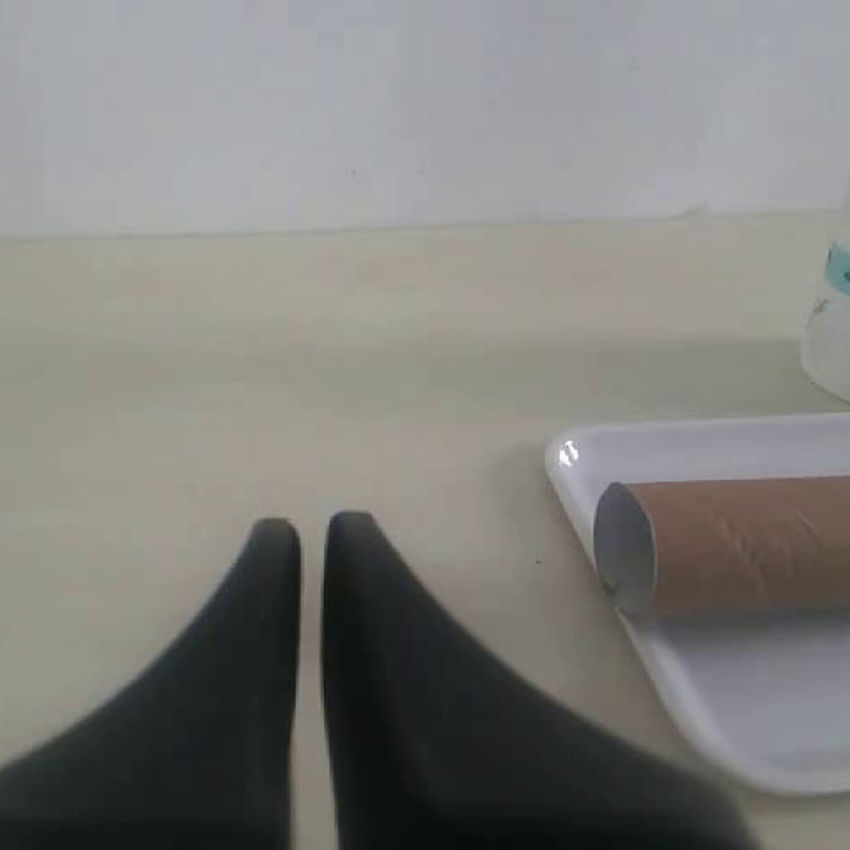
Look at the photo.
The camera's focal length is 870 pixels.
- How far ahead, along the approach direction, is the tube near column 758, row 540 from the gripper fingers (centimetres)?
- 16.2 cm.
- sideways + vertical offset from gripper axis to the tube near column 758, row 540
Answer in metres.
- Right by 0.151 m, then down by 0.083 m.
